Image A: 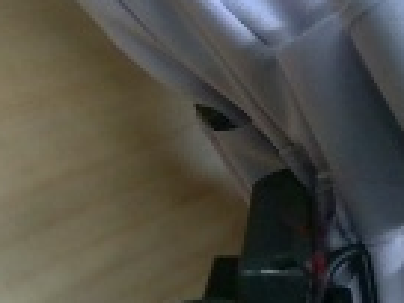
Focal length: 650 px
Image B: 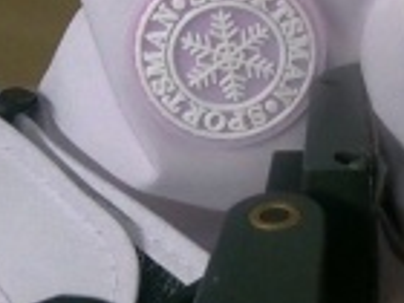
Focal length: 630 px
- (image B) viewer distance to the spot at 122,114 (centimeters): 11
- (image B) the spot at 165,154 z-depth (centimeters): 11
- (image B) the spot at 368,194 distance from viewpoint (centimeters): 7
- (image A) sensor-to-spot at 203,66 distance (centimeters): 10
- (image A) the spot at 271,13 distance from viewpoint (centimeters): 9
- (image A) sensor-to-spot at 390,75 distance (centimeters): 7
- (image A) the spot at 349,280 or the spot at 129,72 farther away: spot at 129,72
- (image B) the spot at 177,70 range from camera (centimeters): 10
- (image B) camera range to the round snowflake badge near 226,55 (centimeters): 9
